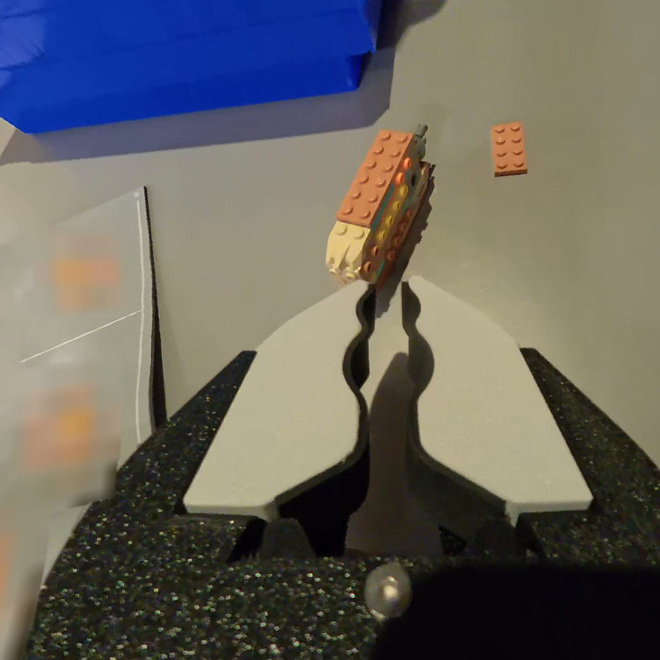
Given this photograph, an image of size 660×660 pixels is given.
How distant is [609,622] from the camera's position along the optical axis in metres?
0.044

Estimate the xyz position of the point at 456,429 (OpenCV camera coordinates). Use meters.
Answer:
(0.024, 0.018, 0.073)

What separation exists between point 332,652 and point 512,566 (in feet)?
0.078

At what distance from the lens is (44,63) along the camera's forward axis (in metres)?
0.270

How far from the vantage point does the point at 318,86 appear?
0.251 meters

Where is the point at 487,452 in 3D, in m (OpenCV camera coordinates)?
(0.028, 0.021, 0.069)

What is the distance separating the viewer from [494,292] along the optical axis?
0.569ft

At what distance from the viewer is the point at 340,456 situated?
7.2 cm

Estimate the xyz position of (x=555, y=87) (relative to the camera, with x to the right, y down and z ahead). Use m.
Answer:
(0.125, -0.134, 0.201)

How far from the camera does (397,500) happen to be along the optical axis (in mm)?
158

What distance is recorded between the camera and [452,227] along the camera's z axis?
193 millimetres

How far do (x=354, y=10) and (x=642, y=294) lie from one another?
19.4 cm

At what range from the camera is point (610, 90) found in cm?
18.9

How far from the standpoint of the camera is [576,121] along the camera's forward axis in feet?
0.620

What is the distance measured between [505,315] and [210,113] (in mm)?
243

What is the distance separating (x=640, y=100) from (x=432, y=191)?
0.115m
